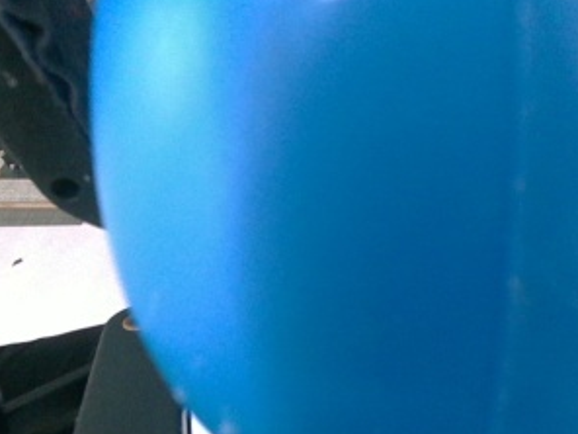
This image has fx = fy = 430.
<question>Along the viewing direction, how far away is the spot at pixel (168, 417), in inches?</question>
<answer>2.7 inches</answer>
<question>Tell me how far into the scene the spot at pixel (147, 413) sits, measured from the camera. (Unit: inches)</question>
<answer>2.7 inches</answer>
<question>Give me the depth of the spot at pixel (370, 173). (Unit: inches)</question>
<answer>1.7 inches</answer>
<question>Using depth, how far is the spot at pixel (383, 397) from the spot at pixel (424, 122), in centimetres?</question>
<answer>3.2 centimetres</answer>
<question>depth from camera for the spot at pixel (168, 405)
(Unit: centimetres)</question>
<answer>7.0 centimetres</answer>
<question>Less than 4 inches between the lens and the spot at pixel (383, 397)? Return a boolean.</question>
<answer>true</answer>
